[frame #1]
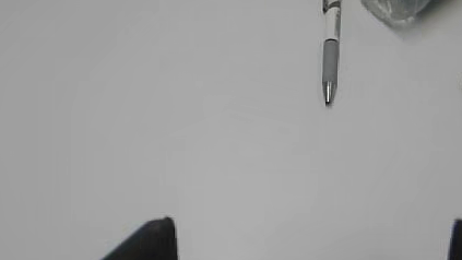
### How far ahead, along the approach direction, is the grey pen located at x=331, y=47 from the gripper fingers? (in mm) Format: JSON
{"result_mm": 302}

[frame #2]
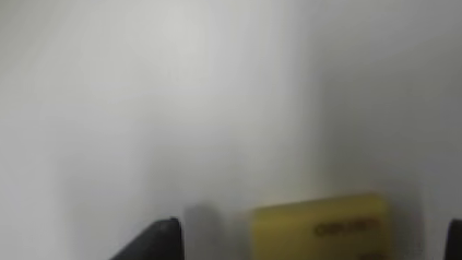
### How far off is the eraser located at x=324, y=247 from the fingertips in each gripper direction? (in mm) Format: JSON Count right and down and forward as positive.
{"right_mm": 3, "down_mm": 0, "forward_mm": 2}

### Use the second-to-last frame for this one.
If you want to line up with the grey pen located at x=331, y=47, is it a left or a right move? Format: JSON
{"result": "right"}

